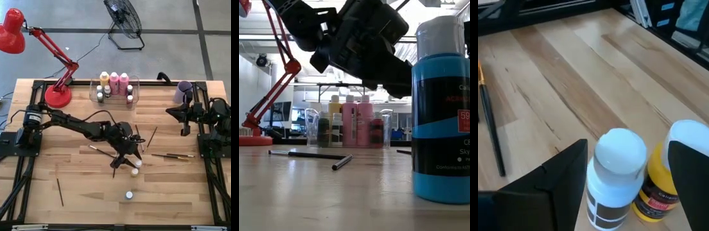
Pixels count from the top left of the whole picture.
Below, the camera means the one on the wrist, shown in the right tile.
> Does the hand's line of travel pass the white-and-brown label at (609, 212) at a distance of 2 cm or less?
no
